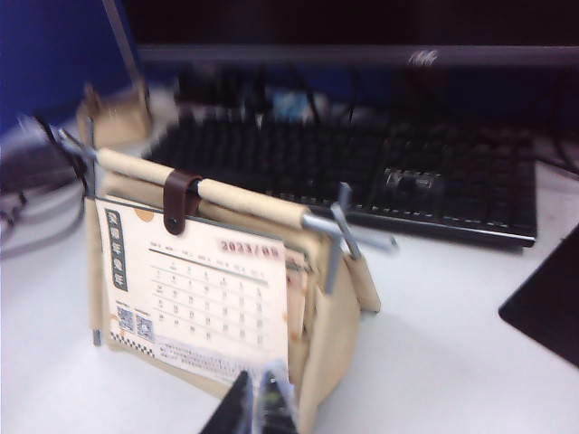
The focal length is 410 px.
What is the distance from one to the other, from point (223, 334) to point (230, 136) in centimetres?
30.4

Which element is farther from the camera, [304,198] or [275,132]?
[275,132]

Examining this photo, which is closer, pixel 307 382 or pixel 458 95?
pixel 307 382

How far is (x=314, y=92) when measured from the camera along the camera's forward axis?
1.962 ft

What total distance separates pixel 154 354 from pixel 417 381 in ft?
0.618

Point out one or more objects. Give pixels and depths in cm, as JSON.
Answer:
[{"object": "pouch", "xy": [340, 317], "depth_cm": 23.7}]

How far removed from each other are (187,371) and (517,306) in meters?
0.255

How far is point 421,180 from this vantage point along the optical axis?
0.400m

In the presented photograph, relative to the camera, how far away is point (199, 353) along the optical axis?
273 mm

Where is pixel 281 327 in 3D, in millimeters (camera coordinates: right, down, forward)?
(-7, 63, 230)

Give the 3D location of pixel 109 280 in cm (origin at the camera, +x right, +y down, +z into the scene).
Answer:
(-13.7, 4.8, 30.5)

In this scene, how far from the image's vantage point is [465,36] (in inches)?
14.23

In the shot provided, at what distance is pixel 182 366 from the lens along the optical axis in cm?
28.7

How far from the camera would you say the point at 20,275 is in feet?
1.351

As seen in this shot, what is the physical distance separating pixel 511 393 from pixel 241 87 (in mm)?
473

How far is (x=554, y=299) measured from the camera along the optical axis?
1.066 ft

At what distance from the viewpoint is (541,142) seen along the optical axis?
49.8cm

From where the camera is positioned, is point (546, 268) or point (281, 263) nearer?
point (281, 263)
